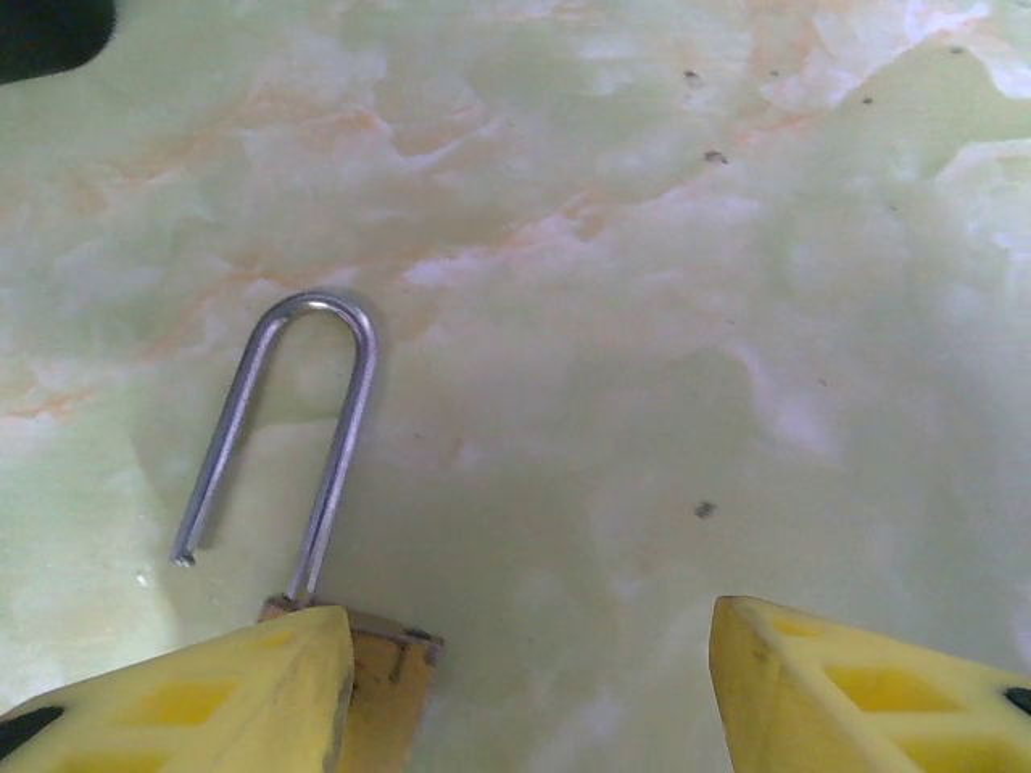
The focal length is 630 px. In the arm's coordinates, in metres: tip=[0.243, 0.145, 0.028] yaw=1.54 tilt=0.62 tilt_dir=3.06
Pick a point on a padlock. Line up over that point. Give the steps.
Padlock: at (389, 691)
Going straight down, the gripper lands at: (527, 611)
Offset right in the picture ≈ -0.024 m
Offset up in the picture ≈ -0.012 m
Picture right, in the arm's axes = (cos(yaw), sin(yaw)) = (cos(1.54), sin(1.54)) = (0.031, 1.000)
Picture up, in the arm's axes = (-sin(yaw), cos(yaw)) = (-1.000, 0.031)
Move = offset right × picture right + offset up × picture up = -0.024 × (0.031, 1.000) + (-0.012) × (-1.000, 0.031) = (0.011, -0.024) m
New position = tip + move = (0.243, 0.145) + (0.011, -0.024) = (0.254, 0.121) m
Length of the move = √(0.011² + (-0.024)²) = 0.026 m
Lined up already (within 0.02 m)? 0.026 ≥ 0.02, so no
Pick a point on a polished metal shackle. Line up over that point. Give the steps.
Polished metal shackle: at (334, 475)
Going straight down, the gripper lands at: (527, 611)
Offset right in the picture ≈ -0.035 m
Offset up in the picture ≈ 0.025 m
Picture right, in the arm's axes = (cos(yaw), sin(yaw)) = (cos(1.54), sin(1.54)) = (0.031, 1.000)
Picture up, in the arm's axes = (-sin(yaw), cos(yaw)) = (-1.000, 0.031)
Move = offset right × picture right + offset up × picture up = -0.035 × (0.031, 1.000) + 0.025 × (-1.000, 0.031) = (-0.026, -0.034) m
New position = tip + move = (0.243, 0.145) + (-0.026, -0.034) = (0.217, 0.111) m
Length of the move = √((-0.026)² + (-0.034)²) = 0.043 m
Lined up already (within 0.02 m)? 0.043 ≥ 0.02, so no
